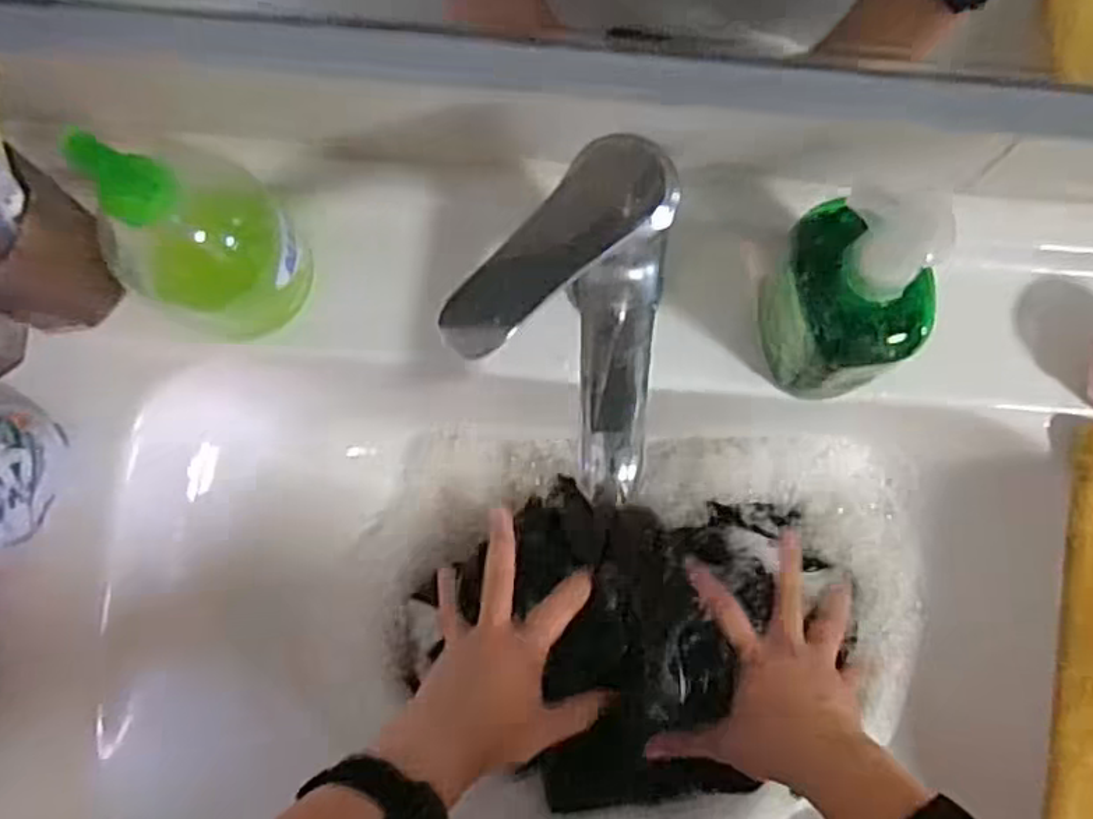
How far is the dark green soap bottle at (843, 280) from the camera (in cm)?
42.7
